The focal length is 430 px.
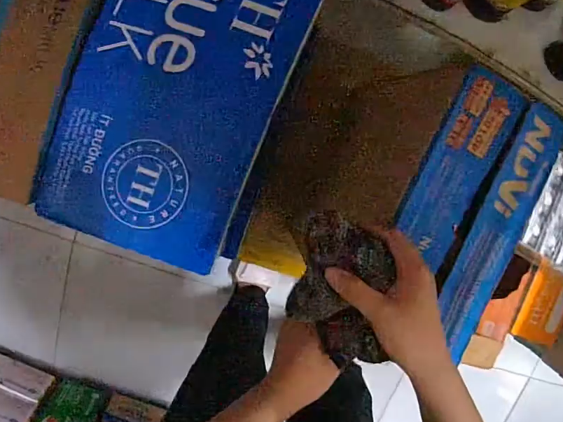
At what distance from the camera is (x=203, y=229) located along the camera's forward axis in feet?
1.73

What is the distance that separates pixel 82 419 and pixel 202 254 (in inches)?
26.53

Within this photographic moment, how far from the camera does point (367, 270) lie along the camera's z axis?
30.2 centimetres

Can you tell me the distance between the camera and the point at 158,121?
502 millimetres

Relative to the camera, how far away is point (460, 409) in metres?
0.28

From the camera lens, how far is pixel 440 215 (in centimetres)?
35.0

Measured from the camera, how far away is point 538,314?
66.2 centimetres

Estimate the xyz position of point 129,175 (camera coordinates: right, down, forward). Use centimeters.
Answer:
(-18.7, -4.7, 50.8)

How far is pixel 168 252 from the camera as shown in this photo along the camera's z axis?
0.54 meters

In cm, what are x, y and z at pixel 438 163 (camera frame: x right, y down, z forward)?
(13.0, -4.2, 34.3)

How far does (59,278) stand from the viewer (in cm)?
107.3

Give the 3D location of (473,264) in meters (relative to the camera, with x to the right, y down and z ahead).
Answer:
(0.173, 0.044, 0.361)

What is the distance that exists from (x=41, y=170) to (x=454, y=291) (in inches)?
19.63

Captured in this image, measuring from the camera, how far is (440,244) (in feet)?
1.16
